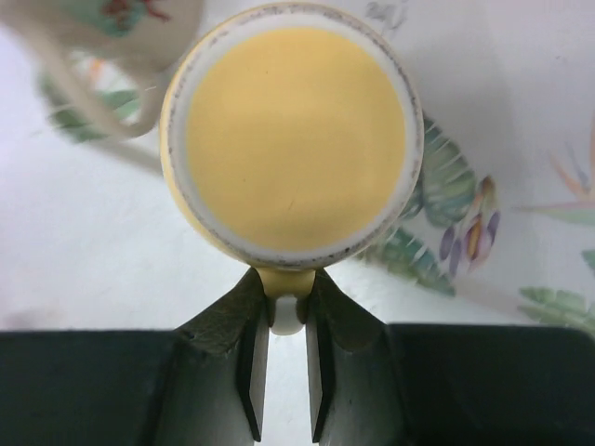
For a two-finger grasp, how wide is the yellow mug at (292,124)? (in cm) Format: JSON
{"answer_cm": 5.9}
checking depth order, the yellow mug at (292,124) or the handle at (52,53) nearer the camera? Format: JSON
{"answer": "yellow mug"}
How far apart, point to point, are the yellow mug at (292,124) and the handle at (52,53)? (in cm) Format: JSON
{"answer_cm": 14.5}
